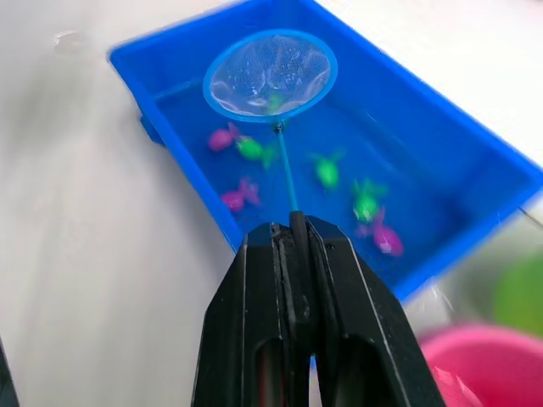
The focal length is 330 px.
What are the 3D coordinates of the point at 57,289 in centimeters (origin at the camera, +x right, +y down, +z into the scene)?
(-15.8, 6.5, 24.2)

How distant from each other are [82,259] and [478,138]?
0.297 m

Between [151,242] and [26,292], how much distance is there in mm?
96

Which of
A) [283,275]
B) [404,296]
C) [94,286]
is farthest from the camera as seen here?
[94,286]

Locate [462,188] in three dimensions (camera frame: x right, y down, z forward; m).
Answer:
(0.140, -0.009, 0.241)

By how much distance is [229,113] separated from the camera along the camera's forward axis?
0.191 metres

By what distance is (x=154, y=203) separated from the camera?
0.270 m

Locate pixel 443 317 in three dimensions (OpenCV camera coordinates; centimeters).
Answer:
(11.3, 7.7, 21.7)

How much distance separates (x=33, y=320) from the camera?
0.232m

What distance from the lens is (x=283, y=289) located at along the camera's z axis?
65 millimetres

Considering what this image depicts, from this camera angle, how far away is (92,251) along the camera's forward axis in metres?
0.255

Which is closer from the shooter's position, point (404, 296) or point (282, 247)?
point (282, 247)

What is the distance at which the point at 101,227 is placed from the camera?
0.265 m

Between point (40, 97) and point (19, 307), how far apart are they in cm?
22.5

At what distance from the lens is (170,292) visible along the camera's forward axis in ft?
0.773

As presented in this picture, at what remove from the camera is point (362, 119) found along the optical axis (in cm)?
29.2

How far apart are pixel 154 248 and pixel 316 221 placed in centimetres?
19.5

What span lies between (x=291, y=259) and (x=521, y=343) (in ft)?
0.495

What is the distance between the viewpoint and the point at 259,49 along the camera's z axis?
0.626 ft

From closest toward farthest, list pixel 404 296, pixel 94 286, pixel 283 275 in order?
pixel 283 275, pixel 404 296, pixel 94 286

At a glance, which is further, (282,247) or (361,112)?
(361,112)

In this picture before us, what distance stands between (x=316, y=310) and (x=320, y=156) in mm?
225

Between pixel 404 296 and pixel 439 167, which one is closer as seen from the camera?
pixel 404 296
